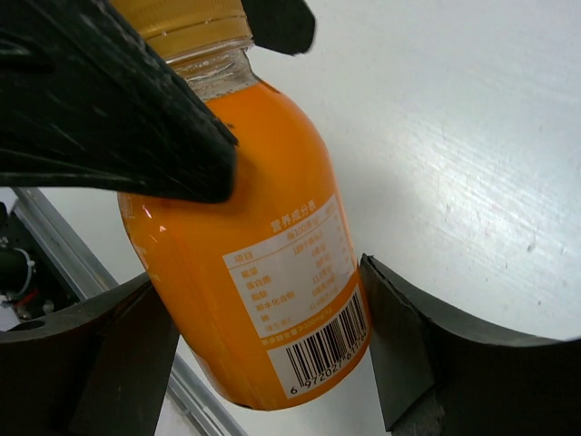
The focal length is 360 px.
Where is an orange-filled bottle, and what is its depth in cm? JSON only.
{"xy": [259, 263], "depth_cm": 8.5}
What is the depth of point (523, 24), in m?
0.283
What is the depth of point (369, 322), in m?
0.121
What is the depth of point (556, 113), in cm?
26.6
